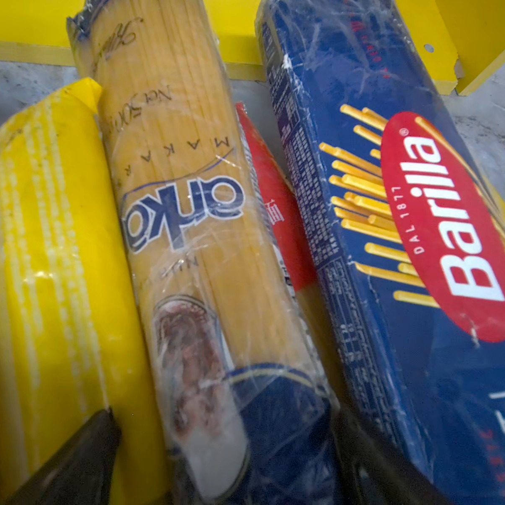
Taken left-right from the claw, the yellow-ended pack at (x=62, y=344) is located 0.052 meters left.
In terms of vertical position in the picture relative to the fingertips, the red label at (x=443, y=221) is further up.
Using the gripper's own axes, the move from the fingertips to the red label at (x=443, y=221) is 0.080 meters right, 0.055 meters up and 0.037 meters forward.
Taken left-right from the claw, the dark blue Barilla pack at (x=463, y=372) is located 0.076 meters right.
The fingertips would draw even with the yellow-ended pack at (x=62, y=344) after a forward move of 0.010 meters.
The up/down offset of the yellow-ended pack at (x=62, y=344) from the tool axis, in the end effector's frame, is 0.026 meters up.
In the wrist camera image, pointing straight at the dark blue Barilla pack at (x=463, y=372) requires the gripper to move up.
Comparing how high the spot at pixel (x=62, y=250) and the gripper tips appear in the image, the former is higher.
